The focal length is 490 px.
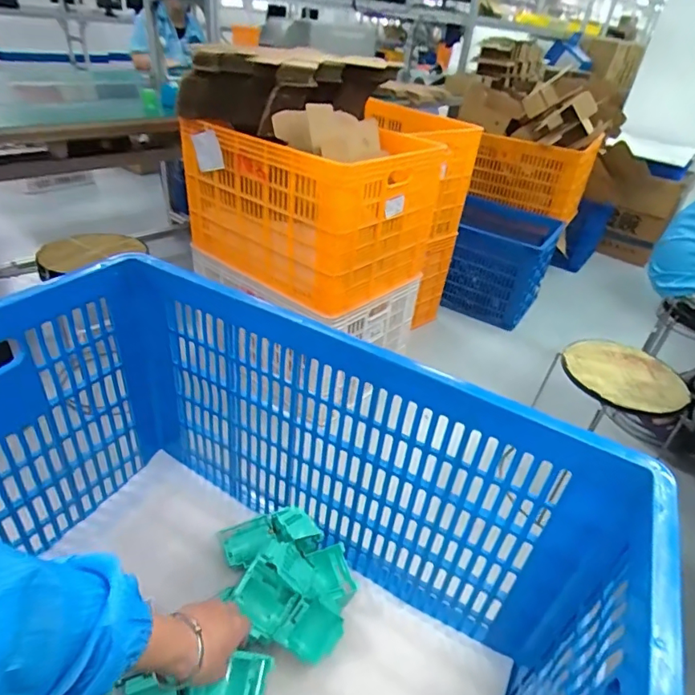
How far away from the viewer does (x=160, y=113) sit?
1.649 m

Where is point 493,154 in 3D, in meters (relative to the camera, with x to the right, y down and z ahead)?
(0.742, -0.977, 2.465)

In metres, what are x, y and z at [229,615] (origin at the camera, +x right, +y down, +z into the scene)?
(-0.123, 0.280, 0.507)

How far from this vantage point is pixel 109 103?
1870mm

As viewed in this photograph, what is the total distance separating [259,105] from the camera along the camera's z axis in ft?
4.618

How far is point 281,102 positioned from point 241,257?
0.448 meters

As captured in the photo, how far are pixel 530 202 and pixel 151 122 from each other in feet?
6.244

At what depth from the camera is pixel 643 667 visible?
0.995 feet

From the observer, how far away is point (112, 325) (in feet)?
2.192

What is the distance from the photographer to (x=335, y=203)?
1.214 m

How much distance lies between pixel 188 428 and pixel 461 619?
0.497 metres

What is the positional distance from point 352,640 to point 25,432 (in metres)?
0.493

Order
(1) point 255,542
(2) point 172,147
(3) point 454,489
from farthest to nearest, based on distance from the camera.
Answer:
(2) point 172,147 → (1) point 255,542 → (3) point 454,489

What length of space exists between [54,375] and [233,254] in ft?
3.070

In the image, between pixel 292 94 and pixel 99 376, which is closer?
pixel 99 376

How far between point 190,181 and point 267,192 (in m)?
0.352

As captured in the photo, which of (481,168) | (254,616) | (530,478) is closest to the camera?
(530,478)

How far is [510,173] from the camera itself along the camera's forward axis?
8.323 feet

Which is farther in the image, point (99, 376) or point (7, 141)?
point (7, 141)

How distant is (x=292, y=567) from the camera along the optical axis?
24.87 inches

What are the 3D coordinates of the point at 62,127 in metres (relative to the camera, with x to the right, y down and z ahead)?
(-0.878, -0.678, 1.498)

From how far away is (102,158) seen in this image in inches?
80.50
